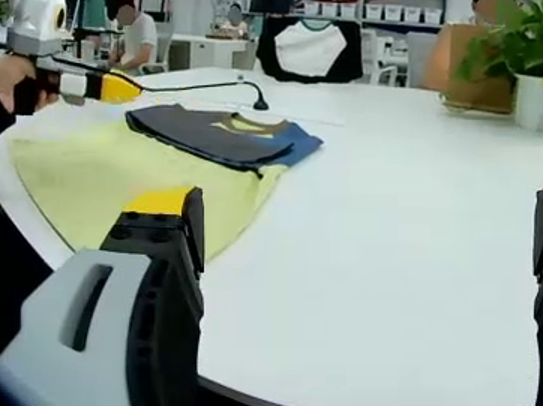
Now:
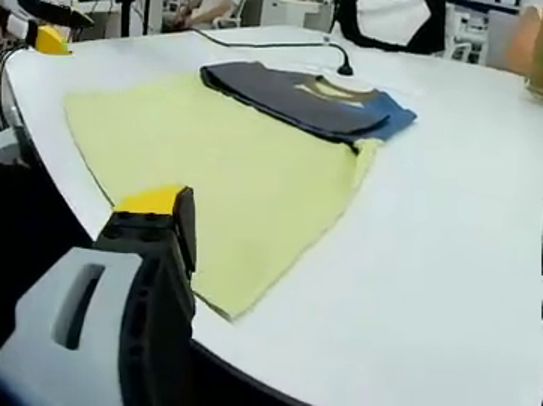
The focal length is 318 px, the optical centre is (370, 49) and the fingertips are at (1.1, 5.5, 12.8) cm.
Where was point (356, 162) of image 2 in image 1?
[258, 187]
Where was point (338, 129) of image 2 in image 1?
[245, 159]
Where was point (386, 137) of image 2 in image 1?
[291, 162]
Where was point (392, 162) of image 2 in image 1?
[296, 185]
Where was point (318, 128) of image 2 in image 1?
[228, 159]
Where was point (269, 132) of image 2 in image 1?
[185, 166]
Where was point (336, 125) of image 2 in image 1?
[244, 155]
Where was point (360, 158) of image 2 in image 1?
[263, 183]
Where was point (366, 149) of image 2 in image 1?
[269, 174]
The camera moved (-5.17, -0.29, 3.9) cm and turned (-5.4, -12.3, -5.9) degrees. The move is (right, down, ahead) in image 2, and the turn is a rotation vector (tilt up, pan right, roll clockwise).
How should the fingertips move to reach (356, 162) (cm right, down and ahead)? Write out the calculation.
Same point in image 1: (258, 187)
Lens distortion: too large to triangulate
Depth ≈ 31.0 cm
Right of the camera ≈ -1.4 cm
Down from the camera ≈ 11.6 cm
Offset = (right, down, depth) − fingertips = (-1.4, 11.6, 31.0) − (1.1, 5.5, 12.8) = (-2.5, 6.1, 18.2) cm
Would closing now pinch that exact spot? no
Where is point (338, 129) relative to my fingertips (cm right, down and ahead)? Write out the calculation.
Same point in image 1: (245, 159)
Lens distortion: too large to triangulate
Depth ≈ 37.5 cm
Right of the camera ≈ -3.9 cm
Down from the camera ≈ 9.7 cm
Offset = (right, down, depth) − fingertips = (-3.9, 9.7, 37.5) − (1.1, 5.5, 12.8) = (-5.0, 4.2, 24.7) cm
Would closing now pinch that exact spot? no
